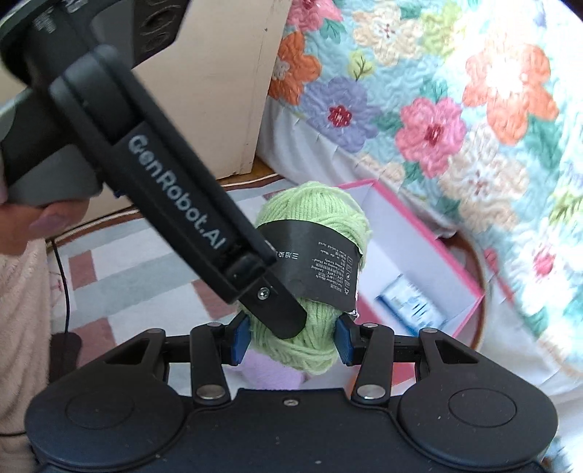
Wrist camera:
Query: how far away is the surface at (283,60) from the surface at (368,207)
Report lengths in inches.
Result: 13.4 in.
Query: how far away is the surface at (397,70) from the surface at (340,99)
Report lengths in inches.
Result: 5.2 in.
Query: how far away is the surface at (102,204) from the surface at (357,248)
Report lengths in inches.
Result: 17.4 in.
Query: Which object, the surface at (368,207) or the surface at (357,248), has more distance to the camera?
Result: The surface at (368,207).
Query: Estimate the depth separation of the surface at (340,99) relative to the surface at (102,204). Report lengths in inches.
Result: 2.4 in.
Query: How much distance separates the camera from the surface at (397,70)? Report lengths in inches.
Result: 15.6 in.
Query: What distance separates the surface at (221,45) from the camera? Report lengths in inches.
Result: 12.4 in.
